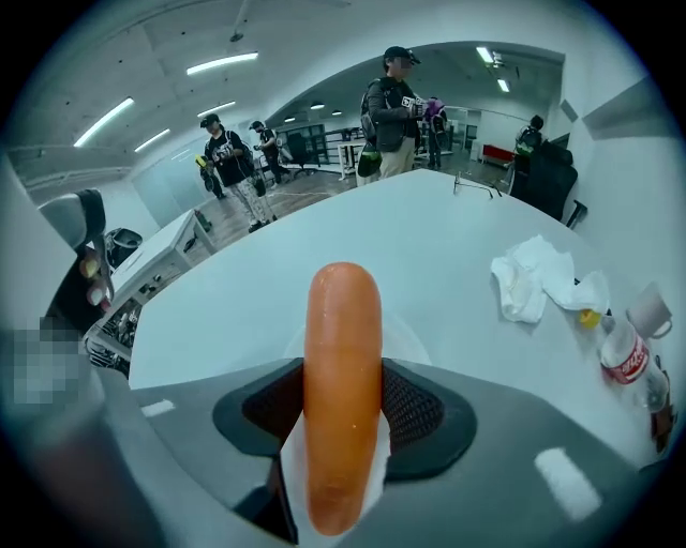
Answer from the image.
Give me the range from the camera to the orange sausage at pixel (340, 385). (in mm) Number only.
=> 80
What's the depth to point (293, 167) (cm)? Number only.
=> 367
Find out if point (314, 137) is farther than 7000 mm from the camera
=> no
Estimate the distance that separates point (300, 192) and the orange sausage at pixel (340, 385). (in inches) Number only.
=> 128
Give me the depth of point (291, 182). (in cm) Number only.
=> 341
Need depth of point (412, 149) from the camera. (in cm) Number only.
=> 107
